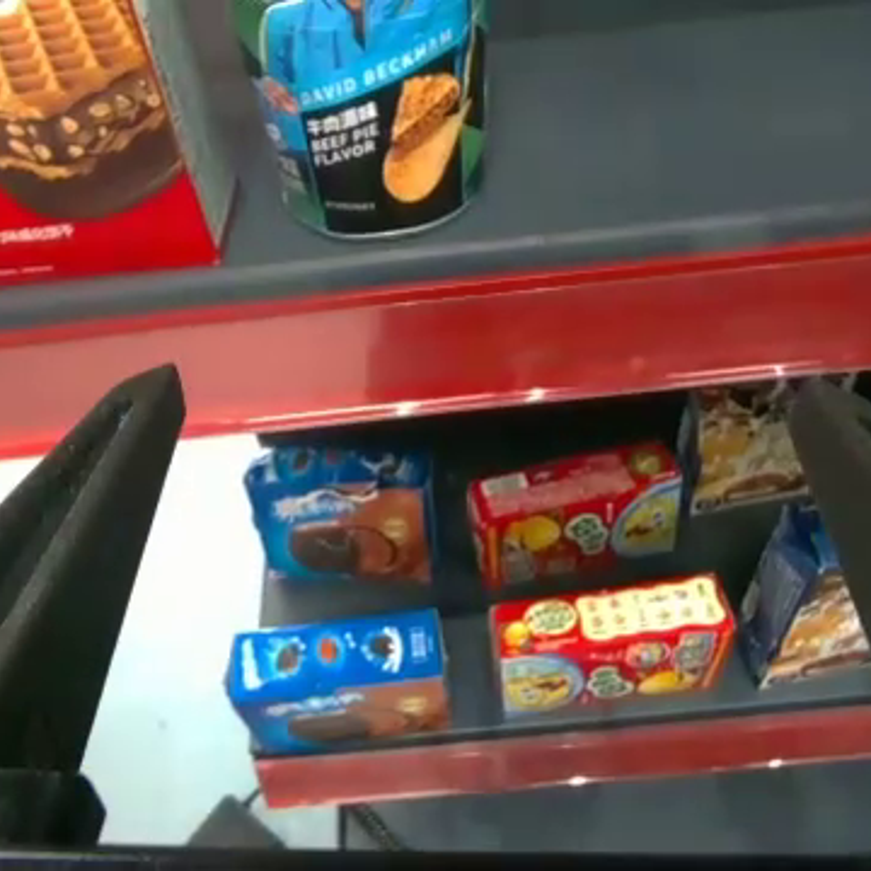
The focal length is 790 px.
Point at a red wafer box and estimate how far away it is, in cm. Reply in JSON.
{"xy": [6, 119], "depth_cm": 20.7}
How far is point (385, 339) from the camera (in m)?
0.239
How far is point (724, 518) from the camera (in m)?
0.632
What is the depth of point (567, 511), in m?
0.568
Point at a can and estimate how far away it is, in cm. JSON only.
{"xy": [366, 68], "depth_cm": 20.9}
